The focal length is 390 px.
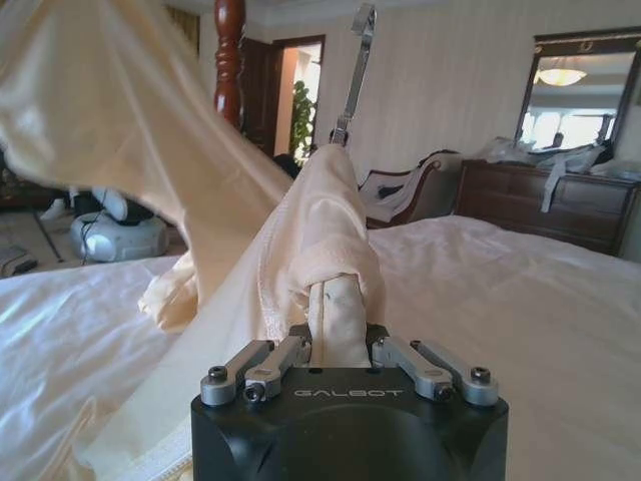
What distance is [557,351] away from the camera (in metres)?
0.625

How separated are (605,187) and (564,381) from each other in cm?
261.7

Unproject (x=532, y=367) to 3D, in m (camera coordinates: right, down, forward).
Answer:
(0.321, 0.184, 0.576)

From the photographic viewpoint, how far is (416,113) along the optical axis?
394.9 cm

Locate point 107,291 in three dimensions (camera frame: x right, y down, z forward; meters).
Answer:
(-0.342, 0.079, 0.640)

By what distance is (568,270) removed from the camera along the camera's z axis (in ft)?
3.744

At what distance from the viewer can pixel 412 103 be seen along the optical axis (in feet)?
13.008

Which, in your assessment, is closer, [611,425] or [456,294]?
[611,425]

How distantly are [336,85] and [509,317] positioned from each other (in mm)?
4366

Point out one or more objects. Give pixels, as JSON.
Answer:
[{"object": "cream fabric", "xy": [337, 300]}, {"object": "hook", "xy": [362, 66]}]

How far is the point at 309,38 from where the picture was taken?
482.6 cm

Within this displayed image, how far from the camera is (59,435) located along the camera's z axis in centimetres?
37.2

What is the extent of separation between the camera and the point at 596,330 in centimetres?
72.2

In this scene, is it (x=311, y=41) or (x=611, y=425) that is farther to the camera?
(x=311, y=41)

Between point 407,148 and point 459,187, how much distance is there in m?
0.989

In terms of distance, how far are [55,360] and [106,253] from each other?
7.093 ft

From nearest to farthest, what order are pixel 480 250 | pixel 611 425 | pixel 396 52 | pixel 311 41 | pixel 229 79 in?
pixel 611 425
pixel 229 79
pixel 480 250
pixel 396 52
pixel 311 41

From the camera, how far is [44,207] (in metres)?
3.352
